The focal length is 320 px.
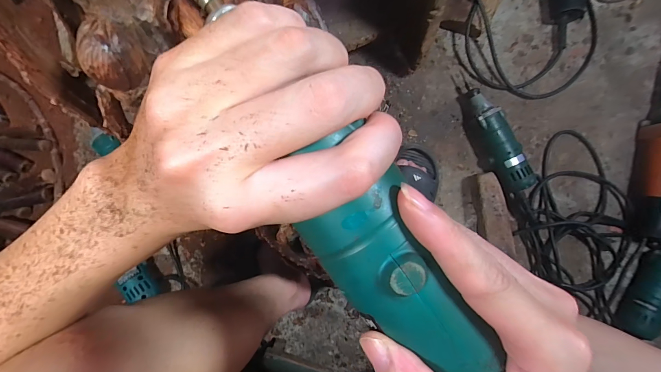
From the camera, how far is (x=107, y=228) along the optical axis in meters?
0.157

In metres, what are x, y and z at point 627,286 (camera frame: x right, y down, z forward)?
(0.527, 0.178, 0.573)

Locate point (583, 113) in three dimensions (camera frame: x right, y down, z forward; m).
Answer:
(0.479, -0.137, 0.612)

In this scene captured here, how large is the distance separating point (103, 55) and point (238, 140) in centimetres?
7.7

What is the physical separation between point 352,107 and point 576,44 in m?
0.728

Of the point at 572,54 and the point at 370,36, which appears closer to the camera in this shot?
the point at 370,36

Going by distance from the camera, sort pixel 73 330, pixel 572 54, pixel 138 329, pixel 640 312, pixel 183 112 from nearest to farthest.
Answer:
pixel 183 112
pixel 73 330
pixel 138 329
pixel 640 312
pixel 572 54

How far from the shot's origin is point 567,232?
58.5 centimetres

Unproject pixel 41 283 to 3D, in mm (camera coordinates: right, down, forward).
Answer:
(-146, 49, 163)

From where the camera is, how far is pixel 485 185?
1.832 feet

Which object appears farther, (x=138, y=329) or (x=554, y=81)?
(x=554, y=81)

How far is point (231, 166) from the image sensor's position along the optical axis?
10.2cm

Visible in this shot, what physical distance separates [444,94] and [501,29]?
0.167 meters

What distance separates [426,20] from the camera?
0.454 m

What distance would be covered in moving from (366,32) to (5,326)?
548 millimetres

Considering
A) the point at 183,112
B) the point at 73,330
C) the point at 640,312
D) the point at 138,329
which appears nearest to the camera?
the point at 183,112

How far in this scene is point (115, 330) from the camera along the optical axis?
0.645 feet

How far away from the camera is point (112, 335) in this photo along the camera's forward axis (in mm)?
191

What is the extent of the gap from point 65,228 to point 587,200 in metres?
0.761

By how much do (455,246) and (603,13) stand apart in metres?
0.761

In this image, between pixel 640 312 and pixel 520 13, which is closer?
pixel 640 312

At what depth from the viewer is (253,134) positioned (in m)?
0.098

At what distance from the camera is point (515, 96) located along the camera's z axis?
61.0 cm
